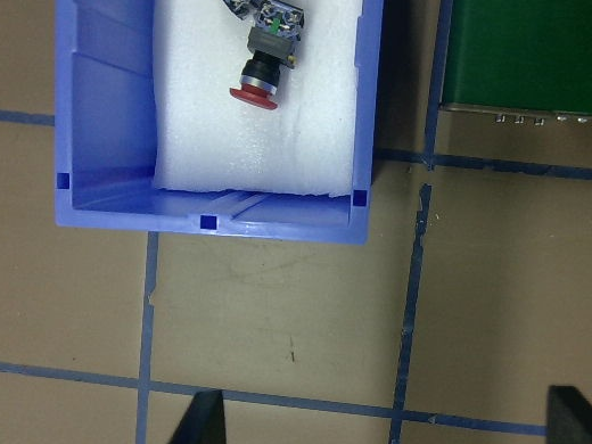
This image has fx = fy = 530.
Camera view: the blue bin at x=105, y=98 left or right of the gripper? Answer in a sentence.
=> With the gripper as reference, the blue bin at x=105, y=98 sits to the left.
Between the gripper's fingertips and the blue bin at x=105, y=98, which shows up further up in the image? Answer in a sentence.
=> In the image, the blue bin at x=105, y=98 appears further up.
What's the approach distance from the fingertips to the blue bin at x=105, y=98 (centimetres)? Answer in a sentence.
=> In the gripper's forward direction, the gap from the tips to the blue bin at x=105, y=98 measures 21.8 centimetres.
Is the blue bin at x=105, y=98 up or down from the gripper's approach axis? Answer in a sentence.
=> For pointing at the blue bin at x=105, y=98, the required vertical shift in the tool frame is up.
